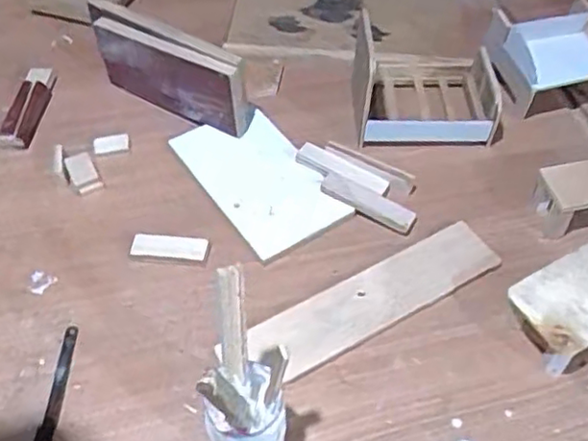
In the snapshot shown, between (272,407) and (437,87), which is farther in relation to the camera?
(437,87)

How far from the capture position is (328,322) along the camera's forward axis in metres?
0.65

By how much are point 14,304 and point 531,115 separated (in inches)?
25.64

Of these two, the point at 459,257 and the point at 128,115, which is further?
the point at 128,115

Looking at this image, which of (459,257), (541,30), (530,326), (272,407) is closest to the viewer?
(272,407)

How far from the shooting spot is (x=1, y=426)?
0.59 metres

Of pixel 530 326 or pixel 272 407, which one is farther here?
pixel 530 326

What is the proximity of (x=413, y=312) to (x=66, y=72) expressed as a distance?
55.4 cm

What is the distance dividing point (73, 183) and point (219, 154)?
16.8 centimetres

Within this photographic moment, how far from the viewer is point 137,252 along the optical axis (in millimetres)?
691

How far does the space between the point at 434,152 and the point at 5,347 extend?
51.9 cm

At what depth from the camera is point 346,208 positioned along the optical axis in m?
0.73

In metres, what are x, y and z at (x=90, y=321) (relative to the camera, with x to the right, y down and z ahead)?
(-0.200, 0.099, 0.650)

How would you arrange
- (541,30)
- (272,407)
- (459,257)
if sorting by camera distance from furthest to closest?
(541,30)
(459,257)
(272,407)

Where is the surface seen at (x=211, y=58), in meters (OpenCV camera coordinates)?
(-0.091, -0.180, 0.726)

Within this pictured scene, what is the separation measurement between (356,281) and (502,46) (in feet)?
1.24

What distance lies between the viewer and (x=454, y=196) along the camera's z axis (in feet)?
2.50

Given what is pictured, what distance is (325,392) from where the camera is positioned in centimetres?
60.9

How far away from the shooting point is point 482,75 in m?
0.84

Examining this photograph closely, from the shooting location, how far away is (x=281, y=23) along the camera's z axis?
93.0 cm

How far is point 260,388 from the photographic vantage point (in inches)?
21.24

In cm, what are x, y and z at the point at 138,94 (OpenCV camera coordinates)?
(-19.5, -15.9, 82.9)

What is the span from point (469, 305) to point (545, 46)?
1.220 ft
